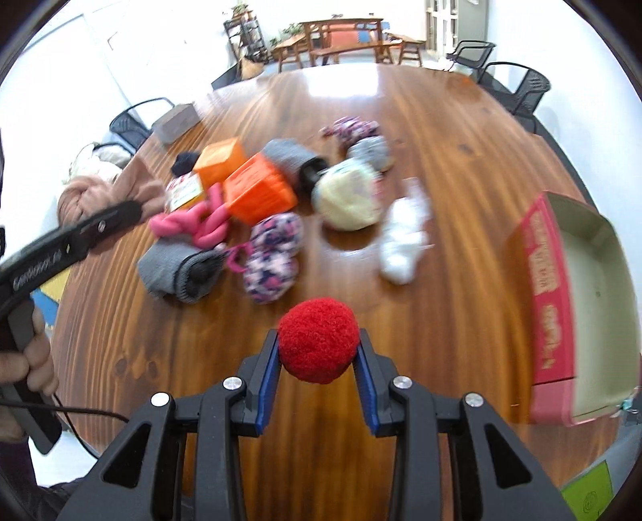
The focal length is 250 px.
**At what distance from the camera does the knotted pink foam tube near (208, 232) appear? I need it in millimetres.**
around 260 mm

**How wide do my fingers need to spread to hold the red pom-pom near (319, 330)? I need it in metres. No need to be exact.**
around 0.03 m

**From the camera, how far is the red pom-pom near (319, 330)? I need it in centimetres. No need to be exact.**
around 10 cm

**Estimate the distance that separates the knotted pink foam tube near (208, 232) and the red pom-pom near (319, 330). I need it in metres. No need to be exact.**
around 0.21 m

